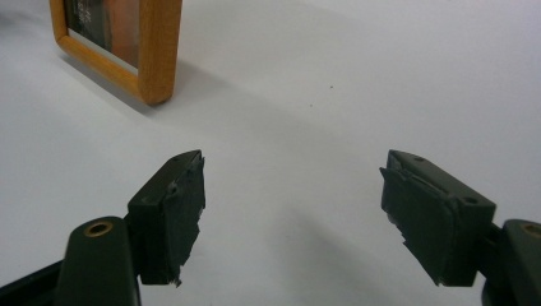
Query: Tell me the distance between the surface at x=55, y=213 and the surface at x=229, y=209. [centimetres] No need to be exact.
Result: about 9 centimetres
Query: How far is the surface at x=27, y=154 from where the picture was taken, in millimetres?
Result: about 168 millimetres
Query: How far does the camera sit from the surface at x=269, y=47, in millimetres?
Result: about 235 millimetres
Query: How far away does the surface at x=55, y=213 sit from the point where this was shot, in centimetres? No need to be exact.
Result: about 14 centimetres
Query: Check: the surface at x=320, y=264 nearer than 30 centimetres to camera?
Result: yes
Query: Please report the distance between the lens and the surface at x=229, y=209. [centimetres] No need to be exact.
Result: about 14 centimetres
